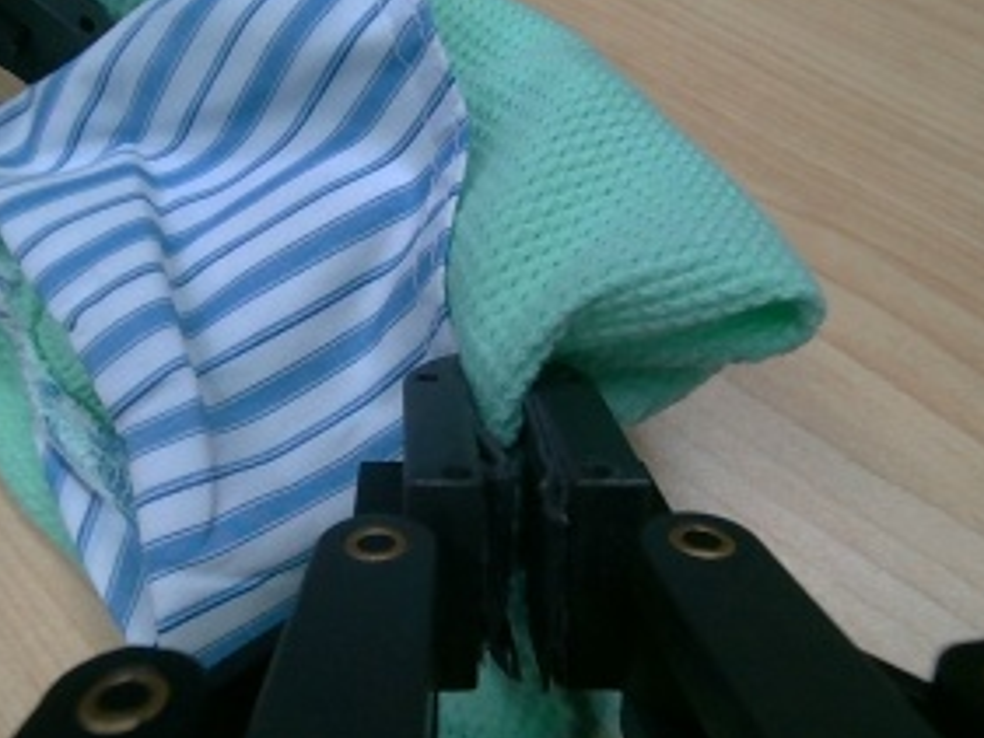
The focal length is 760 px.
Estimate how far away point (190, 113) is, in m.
0.118
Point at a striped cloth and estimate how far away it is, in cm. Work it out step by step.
Location: (197, 201)
Edges: (29, 387), (458, 197)
Apparent size = sqrt((458 - 29)**2 + (387 - 197)**2) = 469 px
Physical size ~ 7.0 cm
Depth = focal length * physical size / apparent size = 760 * 7.0 / 469 = 11.3 cm
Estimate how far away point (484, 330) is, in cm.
9.2
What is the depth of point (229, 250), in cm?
11.1
